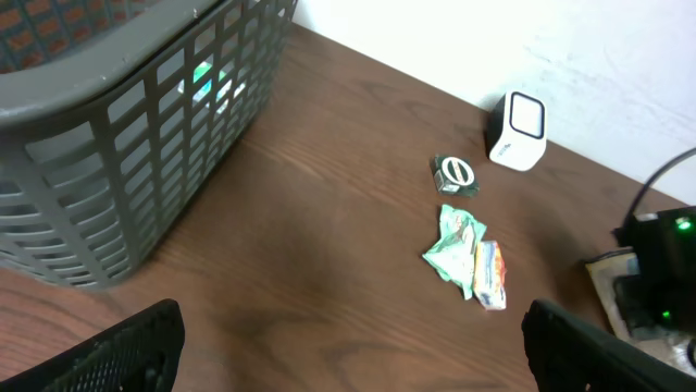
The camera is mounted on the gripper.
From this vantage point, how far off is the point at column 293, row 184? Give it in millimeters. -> It's 471 mm away.
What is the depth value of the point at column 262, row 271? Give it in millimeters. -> Close to 390 mm.
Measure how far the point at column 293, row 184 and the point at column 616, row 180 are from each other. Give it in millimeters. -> About 695 mm.
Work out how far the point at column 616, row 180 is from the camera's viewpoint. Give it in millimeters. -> Approximately 742 mm.
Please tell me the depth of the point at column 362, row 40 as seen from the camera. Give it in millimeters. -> It's roughly 688 mm from the lens.
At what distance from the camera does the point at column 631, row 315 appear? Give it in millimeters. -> The depth is 382 mm.
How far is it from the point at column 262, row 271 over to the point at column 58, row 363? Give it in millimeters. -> Roughly 334 mm in a straight line.
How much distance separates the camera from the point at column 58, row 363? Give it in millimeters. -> 64 mm or so.
